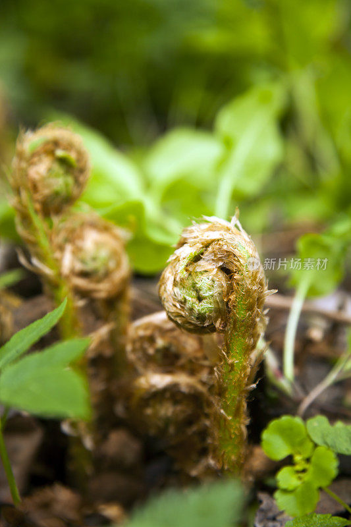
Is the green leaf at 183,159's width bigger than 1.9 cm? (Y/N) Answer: Y.
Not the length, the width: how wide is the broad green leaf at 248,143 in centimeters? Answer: 4 cm.
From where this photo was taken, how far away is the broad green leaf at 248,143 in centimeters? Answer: 36 cm.
